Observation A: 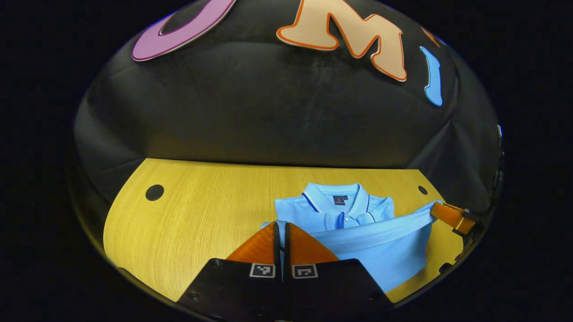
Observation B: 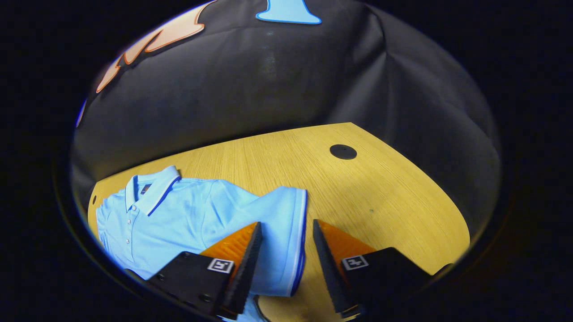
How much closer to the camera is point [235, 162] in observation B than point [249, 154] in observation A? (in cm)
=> 10.3 centimetres
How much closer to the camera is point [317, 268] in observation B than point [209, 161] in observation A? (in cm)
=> 24.6 centimetres
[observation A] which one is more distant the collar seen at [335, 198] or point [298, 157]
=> point [298, 157]
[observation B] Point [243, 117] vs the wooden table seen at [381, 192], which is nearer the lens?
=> the wooden table seen at [381, 192]
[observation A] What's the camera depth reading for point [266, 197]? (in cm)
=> around 29.1 centimetres
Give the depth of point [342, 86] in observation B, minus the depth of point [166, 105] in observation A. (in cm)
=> 12.3 centimetres
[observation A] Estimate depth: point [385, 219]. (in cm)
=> around 24.5 centimetres
